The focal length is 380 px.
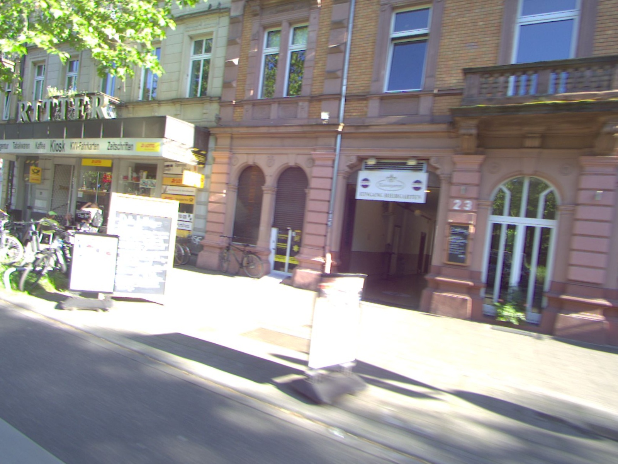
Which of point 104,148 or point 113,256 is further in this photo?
point 104,148

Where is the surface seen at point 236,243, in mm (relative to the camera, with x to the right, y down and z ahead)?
(-2313, 355, 12161)

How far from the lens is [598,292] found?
7.69 metres

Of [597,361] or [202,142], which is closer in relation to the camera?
[597,361]

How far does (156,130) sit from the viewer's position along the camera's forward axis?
1113 cm

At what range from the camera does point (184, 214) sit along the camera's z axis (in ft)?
42.8

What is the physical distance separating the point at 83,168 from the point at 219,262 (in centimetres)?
843

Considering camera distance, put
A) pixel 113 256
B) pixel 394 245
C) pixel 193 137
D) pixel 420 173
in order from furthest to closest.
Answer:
pixel 394 245
pixel 193 137
pixel 420 173
pixel 113 256

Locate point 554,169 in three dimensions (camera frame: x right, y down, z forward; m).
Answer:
(5.27, -1.30, 8.27)

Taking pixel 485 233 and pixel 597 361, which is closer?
pixel 597 361

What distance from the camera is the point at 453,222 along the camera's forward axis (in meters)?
8.99

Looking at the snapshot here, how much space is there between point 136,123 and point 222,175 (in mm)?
2875

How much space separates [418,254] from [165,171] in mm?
14642

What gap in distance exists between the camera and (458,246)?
8.86 metres

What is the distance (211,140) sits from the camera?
12568mm

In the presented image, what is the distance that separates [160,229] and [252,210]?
5096 millimetres

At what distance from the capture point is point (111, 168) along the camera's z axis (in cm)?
1709

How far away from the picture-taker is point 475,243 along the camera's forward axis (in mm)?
8852

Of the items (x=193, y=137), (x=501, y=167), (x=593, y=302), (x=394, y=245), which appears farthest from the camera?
(x=394, y=245)

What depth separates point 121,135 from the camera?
1177 centimetres

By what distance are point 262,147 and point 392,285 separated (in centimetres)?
660

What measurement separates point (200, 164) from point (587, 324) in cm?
1098

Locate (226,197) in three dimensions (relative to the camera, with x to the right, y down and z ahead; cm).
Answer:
(-260, -104, 1211)
